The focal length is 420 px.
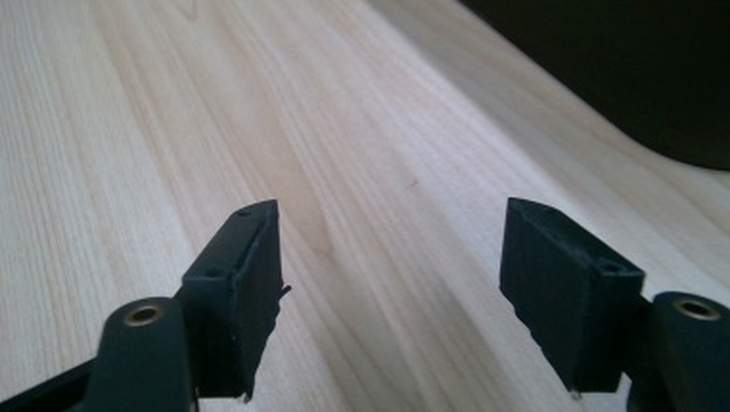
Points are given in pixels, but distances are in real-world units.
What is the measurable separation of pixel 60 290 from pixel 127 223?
0.030 metres

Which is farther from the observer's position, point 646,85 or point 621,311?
point 646,85

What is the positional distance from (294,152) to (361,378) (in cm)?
8.2

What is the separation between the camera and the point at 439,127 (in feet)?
0.510

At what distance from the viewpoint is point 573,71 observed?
0.152 m

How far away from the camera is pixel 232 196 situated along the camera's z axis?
0.148 m

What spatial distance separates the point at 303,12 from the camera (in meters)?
0.192

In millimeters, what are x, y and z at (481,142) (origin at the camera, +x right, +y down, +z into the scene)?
(42, -23, 151)

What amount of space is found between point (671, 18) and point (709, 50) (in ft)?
0.043

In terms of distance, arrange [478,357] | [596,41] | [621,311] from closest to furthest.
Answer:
[621,311] → [478,357] → [596,41]

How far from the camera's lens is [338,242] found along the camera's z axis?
0.137 meters

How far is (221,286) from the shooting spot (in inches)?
2.60

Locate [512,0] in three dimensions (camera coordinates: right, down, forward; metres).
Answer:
(0.057, -0.079, 0.160)

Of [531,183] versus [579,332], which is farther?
[531,183]

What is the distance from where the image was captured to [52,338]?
12.8cm

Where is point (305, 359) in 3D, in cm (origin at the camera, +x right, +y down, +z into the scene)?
(-1.7, 4.4, 12.1)

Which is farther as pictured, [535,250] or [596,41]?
[596,41]

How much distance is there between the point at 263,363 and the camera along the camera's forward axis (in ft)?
0.397

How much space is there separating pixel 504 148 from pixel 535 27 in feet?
0.163

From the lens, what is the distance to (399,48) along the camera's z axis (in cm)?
17.6

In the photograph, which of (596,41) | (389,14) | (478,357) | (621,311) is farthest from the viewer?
(389,14)

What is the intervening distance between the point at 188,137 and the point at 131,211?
1.41 inches

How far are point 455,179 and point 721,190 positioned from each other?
84 millimetres
